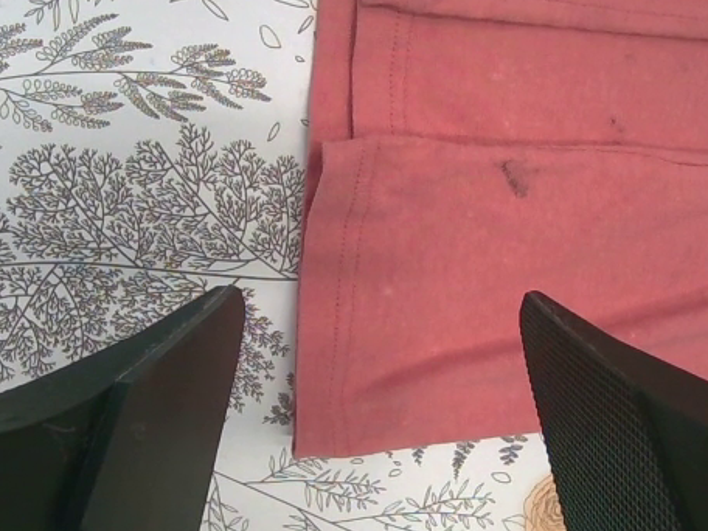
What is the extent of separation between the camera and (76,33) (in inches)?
7.72

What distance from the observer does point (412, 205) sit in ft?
0.720

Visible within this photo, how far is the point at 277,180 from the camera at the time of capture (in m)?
0.216

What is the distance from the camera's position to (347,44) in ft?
0.675

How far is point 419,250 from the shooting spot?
8.90 inches

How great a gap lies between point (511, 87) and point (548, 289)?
0.080m

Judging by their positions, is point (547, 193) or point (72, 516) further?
point (547, 193)

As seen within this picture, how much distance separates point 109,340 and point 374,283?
9.7 centimetres

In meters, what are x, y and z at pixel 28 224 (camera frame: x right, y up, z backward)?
(-0.110, 0.014, -0.209)

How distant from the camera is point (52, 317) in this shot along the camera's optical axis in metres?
0.218

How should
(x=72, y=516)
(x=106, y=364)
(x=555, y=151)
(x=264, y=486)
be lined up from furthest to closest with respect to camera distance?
(x=264, y=486), (x=555, y=151), (x=106, y=364), (x=72, y=516)

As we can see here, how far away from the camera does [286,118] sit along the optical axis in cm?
21.1

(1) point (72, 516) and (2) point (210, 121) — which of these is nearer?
(1) point (72, 516)

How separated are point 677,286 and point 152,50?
0.718ft

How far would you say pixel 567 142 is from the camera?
22.6 centimetres

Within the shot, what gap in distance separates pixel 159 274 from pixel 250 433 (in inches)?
2.78

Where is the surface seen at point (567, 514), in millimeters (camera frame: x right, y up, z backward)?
(40, -46, -113)

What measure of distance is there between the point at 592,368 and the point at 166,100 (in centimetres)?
16.4

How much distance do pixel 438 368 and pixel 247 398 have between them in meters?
0.074

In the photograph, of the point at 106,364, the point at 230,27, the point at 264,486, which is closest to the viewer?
the point at 106,364

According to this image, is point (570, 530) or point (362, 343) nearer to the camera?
point (570, 530)

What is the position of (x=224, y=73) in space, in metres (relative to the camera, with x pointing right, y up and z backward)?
(-0.044, 0.065, -0.205)

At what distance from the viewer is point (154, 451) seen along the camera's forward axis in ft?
0.328
